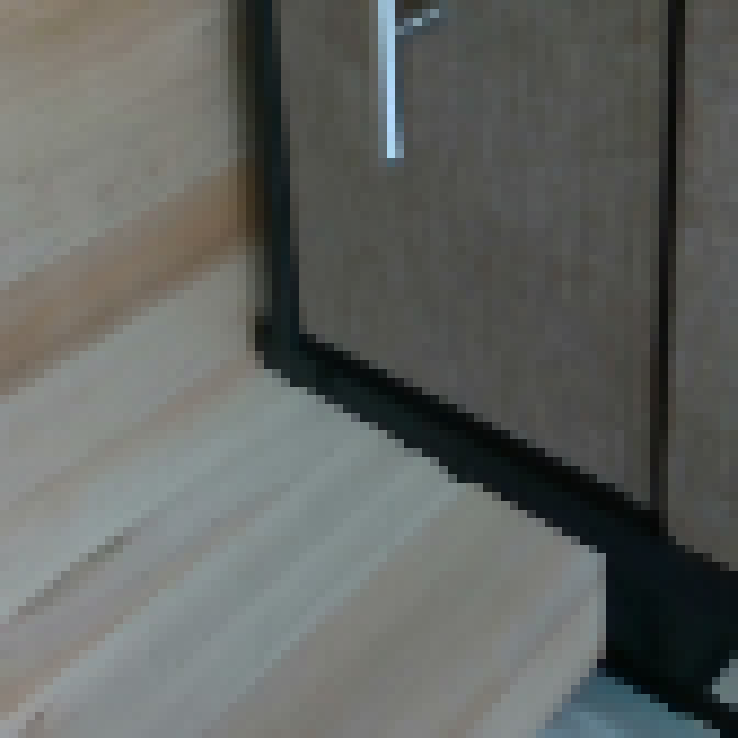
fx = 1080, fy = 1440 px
is the surface at <610, 285> closer than 7 inches to the camera
(yes/no) no
is the surface at <92, 30> closer than 30 inches to the camera
(yes/no) yes
is the surface at <443, 259> closer than 10 inches to the camera
(yes/no) no
is the surface at <373, 153> closer than 8 inches to the camera
(yes/no) no
is the surface at <118, 311> closer than 13 inches to the camera
(yes/no) no
is the surface at <30, 443> closer than 9 inches to the camera
(yes/no) no
The surface at <101, 531> is how far from the camera (inches)? Digits only. 20.3
